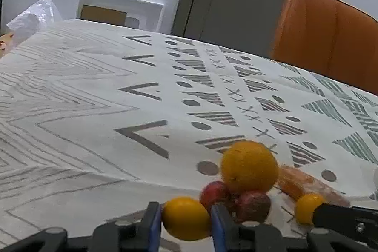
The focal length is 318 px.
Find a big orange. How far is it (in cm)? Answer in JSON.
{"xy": [249, 168], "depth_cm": 21.1}
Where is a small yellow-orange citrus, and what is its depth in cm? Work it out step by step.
Location: (187, 219)
Edge pixels: (186, 196), (186, 241)
Apparent size = 241 - 196 = 45 px
True size ~ 2.1 cm
Depth = focal length * true size / apparent size = 318 * 2.1 / 45 = 14.8 cm
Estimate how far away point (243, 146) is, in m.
0.222
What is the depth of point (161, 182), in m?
0.219
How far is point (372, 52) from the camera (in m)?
0.813
